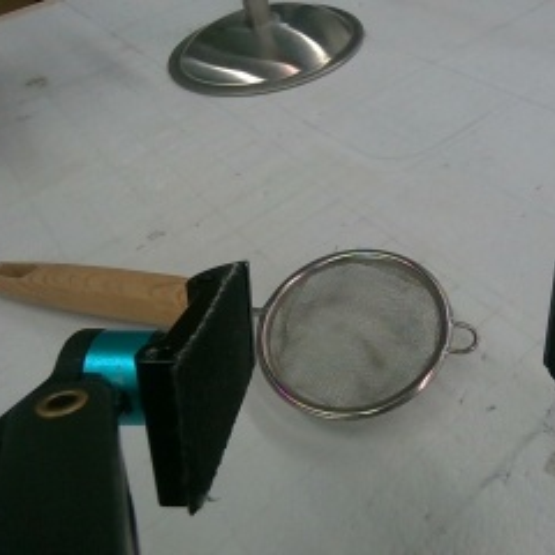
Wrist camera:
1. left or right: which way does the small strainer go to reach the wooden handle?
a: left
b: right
a
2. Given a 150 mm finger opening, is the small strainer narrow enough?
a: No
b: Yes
b
